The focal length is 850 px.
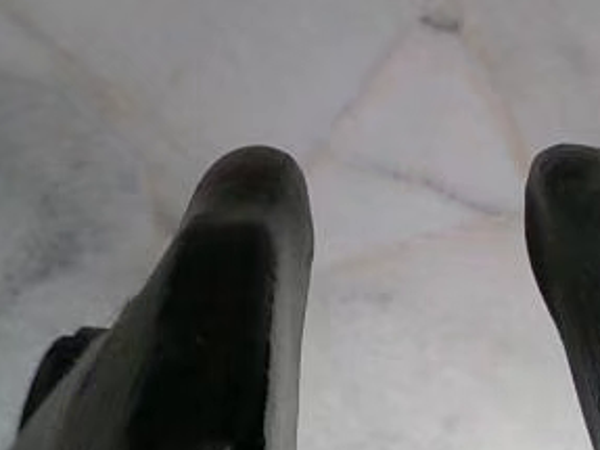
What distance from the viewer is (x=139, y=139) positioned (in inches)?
26.35

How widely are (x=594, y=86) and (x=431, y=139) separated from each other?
13.5cm

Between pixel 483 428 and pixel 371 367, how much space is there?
98 mm

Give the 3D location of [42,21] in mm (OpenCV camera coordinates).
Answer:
(-205, -162, 668)

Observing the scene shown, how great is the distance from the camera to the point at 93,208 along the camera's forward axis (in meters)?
0.674

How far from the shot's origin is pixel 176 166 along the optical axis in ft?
2.195

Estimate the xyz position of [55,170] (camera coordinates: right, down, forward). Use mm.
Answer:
(-192, -44, 674)

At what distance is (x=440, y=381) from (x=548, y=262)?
0.592 m

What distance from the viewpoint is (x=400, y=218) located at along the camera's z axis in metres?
0.663

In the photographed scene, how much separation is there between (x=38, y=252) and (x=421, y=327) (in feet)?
0.997

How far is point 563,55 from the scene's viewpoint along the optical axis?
64.9cm

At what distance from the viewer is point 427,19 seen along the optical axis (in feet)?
2.139

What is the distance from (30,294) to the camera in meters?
0.679

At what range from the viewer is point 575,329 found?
8.7 centimetres

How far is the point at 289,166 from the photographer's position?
97 mm

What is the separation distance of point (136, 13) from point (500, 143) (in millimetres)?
305

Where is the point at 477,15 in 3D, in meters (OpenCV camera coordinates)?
(0.141, -0.165, 0.650)

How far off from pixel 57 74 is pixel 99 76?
34 mm
